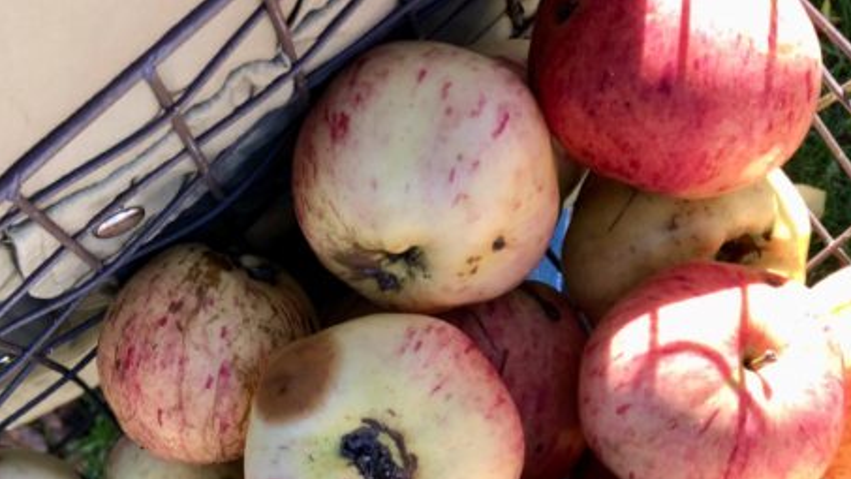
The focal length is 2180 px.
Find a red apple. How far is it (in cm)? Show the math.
Pixel: (712, 391)
Edge pixels: (585, 354), (840, 429)
Size in pixels = sqrt((840 - 585)^2 + (429 - 354)^2) = 266 px
Real size: about 7.1 cm
Distance = focal length * real size / size in pixels = 2180 * 7.1 / 266 = 58.2 cm
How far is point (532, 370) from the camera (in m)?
0.616
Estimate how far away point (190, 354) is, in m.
0.597
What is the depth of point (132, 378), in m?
0.605
